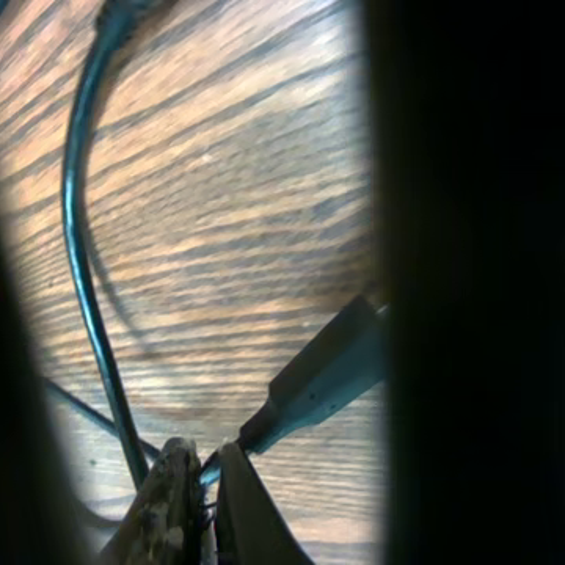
(1) Is the grey plug located on the left relative to the gripper in this image?
Solution: Nope
(2) Along the approach direction, how far is the grey plug past the fingertips? Use a full sentence.
Solution: Along the gripper's pointing direction, the grey plug lies ahead of the fingertips by 0.9 inches.
